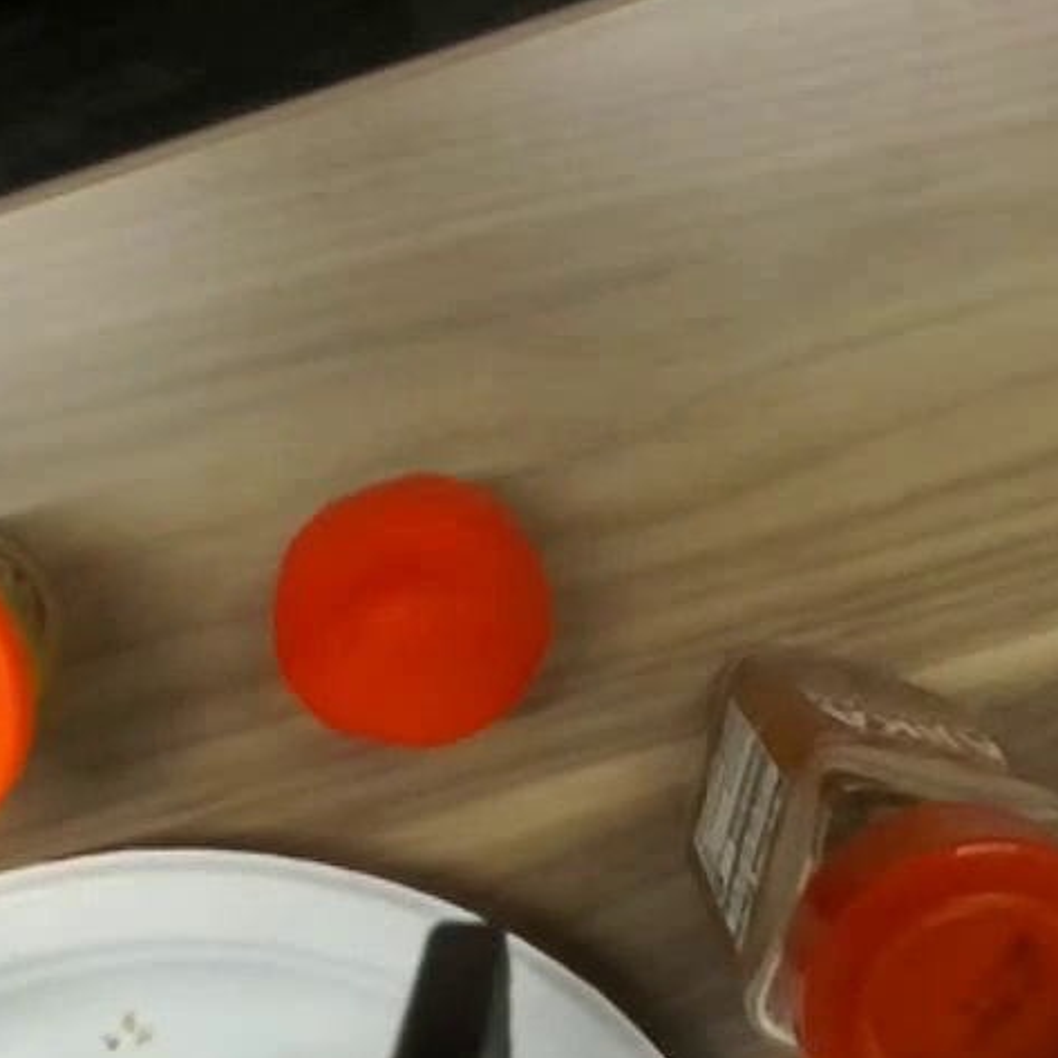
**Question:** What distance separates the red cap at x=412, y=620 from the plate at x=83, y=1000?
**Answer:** Just about 10.9 cm.

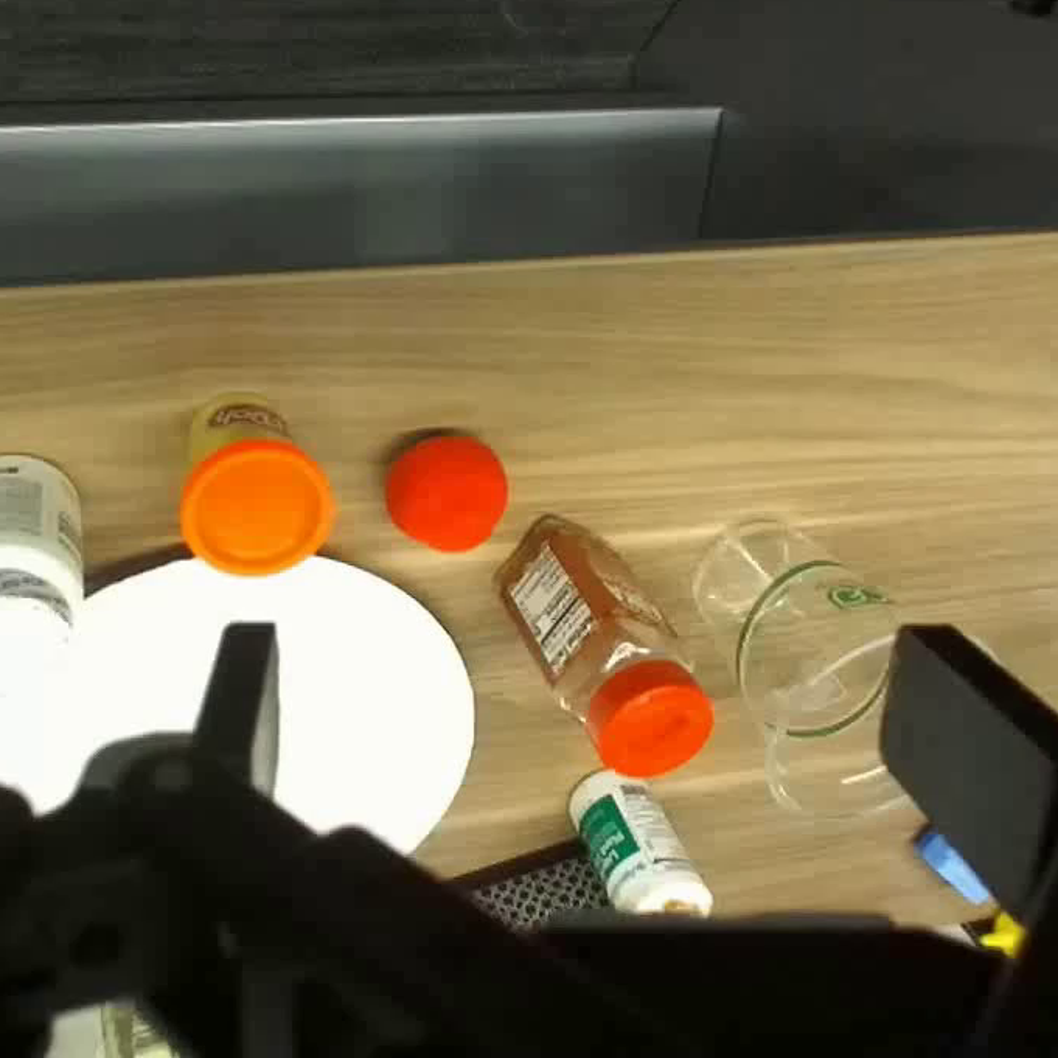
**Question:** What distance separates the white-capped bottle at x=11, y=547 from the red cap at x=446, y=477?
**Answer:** Just about 15.2 cm.

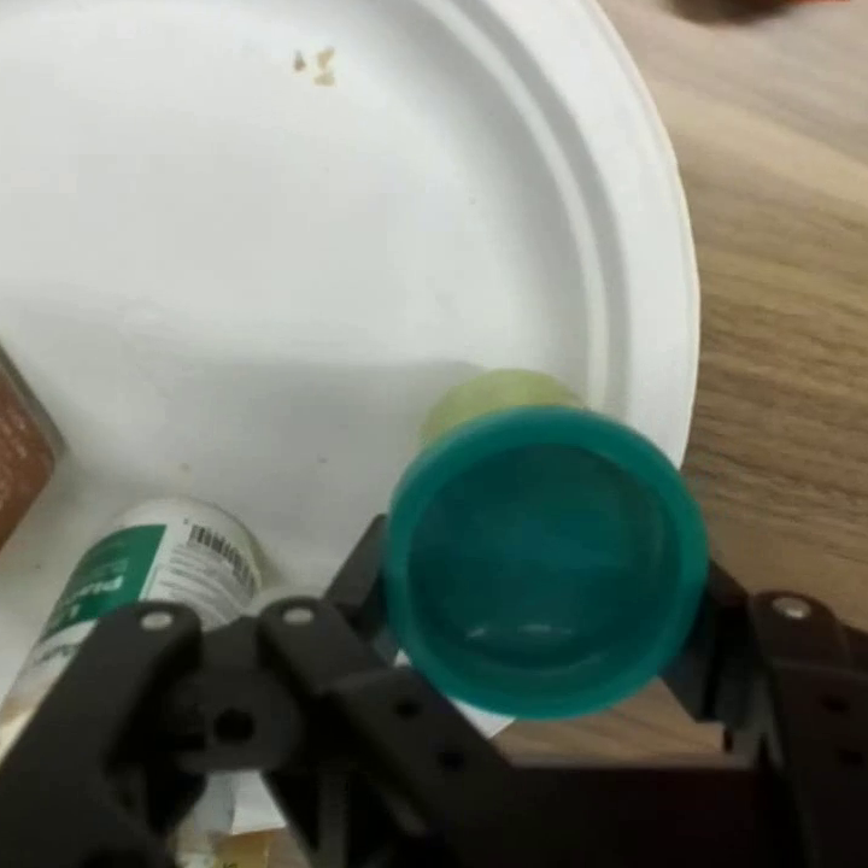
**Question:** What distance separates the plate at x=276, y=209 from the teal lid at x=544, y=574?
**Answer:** Just about 9.2 cm.

